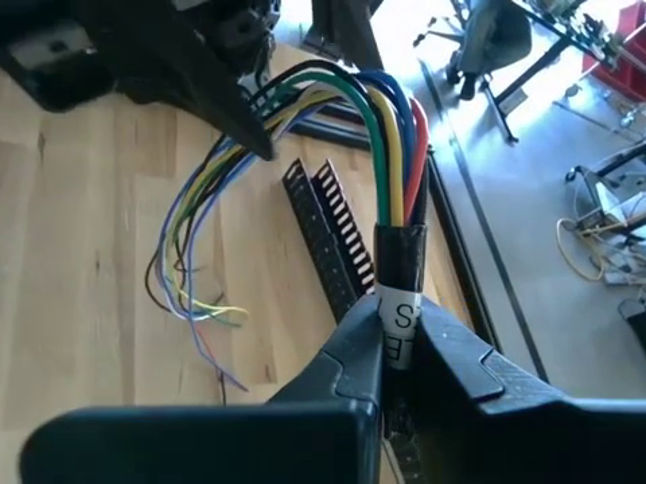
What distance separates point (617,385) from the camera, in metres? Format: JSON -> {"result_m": 2.35}
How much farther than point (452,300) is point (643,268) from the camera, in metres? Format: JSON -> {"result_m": 2.43}
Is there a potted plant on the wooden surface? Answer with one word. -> No
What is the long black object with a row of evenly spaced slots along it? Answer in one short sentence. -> It looks like a piece of slotted black cable duct.
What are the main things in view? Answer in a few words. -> Gripper jaws, colored wires, wooden tabletop, slotted black strips, floor.
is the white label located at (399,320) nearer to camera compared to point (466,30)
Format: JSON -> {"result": true}
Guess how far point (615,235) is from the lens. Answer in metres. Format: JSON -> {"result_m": 3.11}
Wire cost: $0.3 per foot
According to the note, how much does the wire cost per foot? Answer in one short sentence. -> The wire costs $0.3 per foot.
